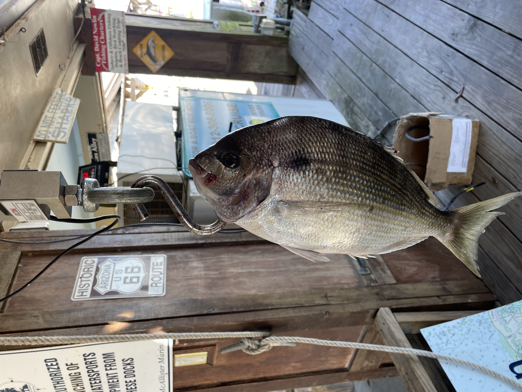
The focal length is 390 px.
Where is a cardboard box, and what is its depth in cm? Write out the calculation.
Pixel: (438, 148)
Edge pixels: (397, 125), (473, 166)
Apparent size = √((473 - 397)² + (166 - 125)²) = 86 px
Physical size ≈ 30.0 cm
Depth = focal length · physical size / apparent size = 390 · 30.0 / 86 = 136.0 cm
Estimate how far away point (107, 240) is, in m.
1.20
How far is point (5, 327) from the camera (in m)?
0.94
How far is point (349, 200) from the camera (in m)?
0.61
